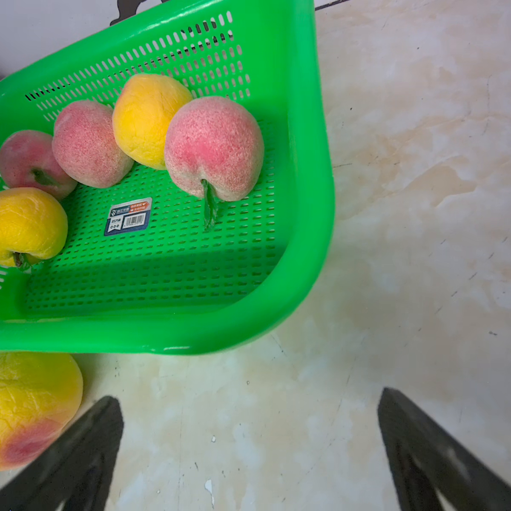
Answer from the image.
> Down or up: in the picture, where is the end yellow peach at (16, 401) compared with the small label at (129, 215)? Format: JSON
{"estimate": "down"}
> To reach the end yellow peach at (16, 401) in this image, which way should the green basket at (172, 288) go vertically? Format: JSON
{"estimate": "down"}
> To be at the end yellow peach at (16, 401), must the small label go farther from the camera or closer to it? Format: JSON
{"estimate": "closer"}
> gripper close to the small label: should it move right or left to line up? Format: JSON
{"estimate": "left"}
